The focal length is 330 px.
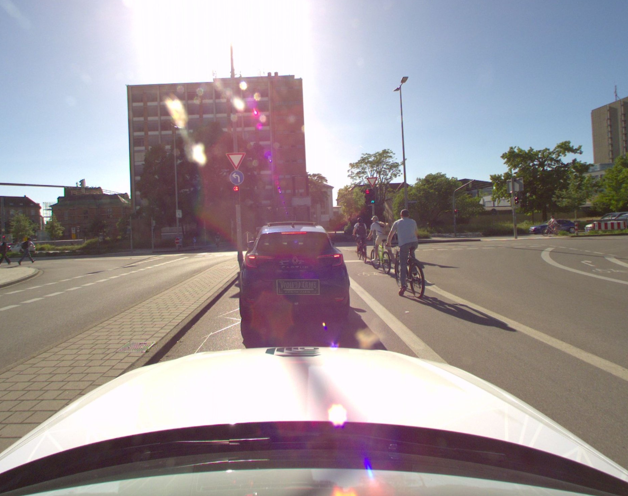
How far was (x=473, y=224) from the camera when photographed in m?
47.0

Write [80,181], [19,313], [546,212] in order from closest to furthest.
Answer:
[19,313] < [80,181] < [546,212]

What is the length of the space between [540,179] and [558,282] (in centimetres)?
4429

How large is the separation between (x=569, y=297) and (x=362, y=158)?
6201 centimetres

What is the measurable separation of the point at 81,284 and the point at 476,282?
1126 cm

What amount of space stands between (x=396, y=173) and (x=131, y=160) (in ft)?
203

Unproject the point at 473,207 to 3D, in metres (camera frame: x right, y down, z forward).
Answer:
(22.12, -5.70, 47.71)

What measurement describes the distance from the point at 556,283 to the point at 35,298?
504 inches

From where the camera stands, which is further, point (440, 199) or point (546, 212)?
point (546, 212)

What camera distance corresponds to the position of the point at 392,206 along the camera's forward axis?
5052cm

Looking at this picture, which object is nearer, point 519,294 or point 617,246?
point 519,294

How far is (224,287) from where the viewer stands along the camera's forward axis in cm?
765

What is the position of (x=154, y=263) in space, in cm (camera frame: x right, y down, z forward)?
(-798, 77, 1564)

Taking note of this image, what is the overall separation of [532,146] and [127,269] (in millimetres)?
51562

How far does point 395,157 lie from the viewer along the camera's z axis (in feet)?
220

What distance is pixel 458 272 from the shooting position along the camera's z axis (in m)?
10.3

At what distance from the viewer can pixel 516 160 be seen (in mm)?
51307

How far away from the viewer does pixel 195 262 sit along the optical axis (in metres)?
15.4

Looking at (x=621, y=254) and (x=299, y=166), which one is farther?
(x=299, y=166)

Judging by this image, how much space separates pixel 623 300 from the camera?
6.73 metres

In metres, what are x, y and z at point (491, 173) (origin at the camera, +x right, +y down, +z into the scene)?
(25.60, -10.86, 49.37)

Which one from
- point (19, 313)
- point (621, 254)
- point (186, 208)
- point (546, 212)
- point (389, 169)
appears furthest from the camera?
point (389, 169)

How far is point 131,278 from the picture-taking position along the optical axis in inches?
407
